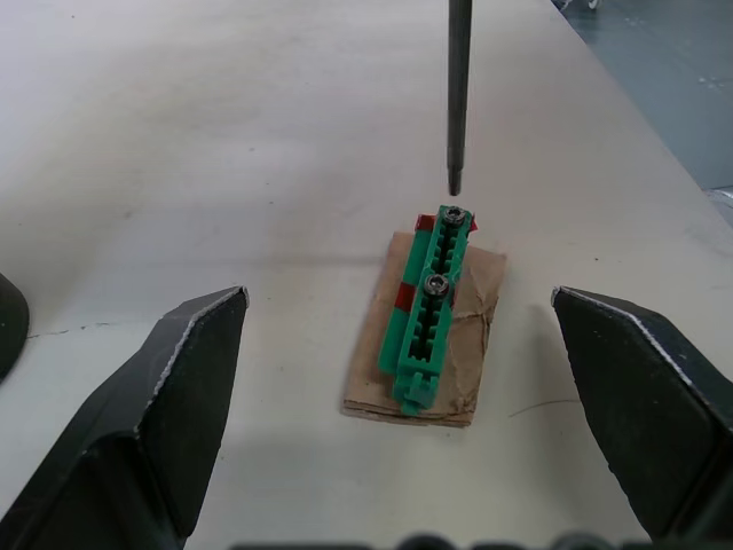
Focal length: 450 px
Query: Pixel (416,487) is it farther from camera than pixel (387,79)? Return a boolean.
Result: False
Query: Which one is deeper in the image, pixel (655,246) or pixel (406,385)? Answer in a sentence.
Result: Pixel (655,246) lies farther out.
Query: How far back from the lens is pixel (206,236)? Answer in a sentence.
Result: I'd estimate 125 mm.
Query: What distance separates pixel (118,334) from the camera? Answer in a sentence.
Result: I'd say 105 mm.
